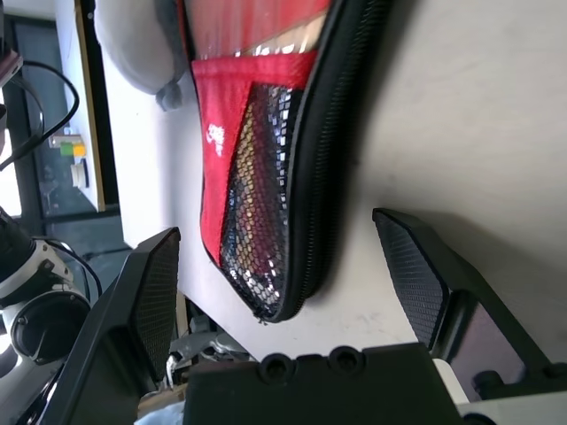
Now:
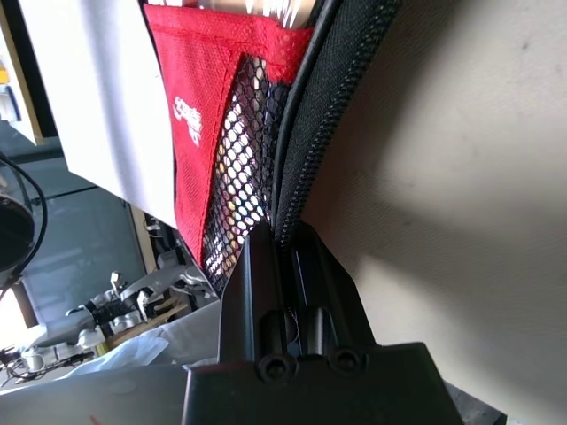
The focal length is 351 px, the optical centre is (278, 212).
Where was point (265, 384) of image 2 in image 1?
on the gripper
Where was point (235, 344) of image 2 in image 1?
on the gripper
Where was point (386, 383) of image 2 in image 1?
on the gripper
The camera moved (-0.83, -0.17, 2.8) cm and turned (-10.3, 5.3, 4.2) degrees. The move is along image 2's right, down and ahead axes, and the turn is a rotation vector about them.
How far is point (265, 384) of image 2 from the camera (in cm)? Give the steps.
Match in image 1: it moves with the camera, so can't triangulate
Depth ≈ 6.1 cm
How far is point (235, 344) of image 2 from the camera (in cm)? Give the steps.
Match in image 1: it moves with the camera, so can't triangulate
Depth ≈ 7.8 cm
